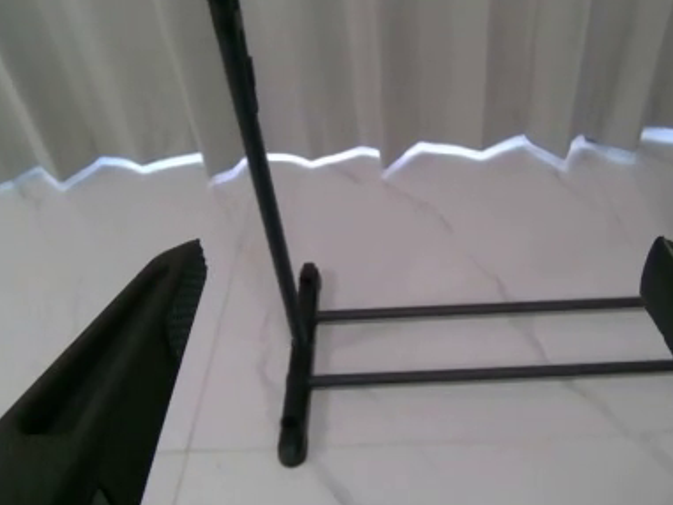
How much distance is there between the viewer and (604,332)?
94.9 centimetres

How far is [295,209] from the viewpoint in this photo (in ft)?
4.255

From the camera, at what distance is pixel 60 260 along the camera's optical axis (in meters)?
1.241

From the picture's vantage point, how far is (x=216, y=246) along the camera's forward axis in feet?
3.992

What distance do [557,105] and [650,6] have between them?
0.263m

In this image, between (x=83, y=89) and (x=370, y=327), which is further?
(x=83, y=89)

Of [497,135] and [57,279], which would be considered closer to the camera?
[57,279]

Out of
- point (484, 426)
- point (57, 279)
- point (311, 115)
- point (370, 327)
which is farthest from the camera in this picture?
point (311, 115)

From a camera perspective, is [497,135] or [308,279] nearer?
[308,279]

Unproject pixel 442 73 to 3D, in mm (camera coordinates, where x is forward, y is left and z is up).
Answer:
(1289, -244, 405)

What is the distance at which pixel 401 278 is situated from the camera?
1.102 meters

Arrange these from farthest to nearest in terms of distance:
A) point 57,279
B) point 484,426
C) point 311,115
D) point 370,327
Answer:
point 311,115 → point 57,279 → point 370,327 → point 484,426

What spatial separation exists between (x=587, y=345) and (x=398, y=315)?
1.077 ft

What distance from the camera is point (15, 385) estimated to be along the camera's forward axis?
1.000m

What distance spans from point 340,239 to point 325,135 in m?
0.317

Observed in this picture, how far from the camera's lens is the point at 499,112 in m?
1.328

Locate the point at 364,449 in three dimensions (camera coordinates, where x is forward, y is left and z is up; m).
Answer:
(0.838, -0.044, -0.294)

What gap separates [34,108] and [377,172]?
793 millimetres

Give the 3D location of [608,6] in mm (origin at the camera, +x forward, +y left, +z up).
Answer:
(1159, -569, 514)

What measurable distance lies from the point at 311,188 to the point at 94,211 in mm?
504

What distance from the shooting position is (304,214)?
1.279 metres

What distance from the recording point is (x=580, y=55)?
1.198 meters

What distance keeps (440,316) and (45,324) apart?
0.740 m
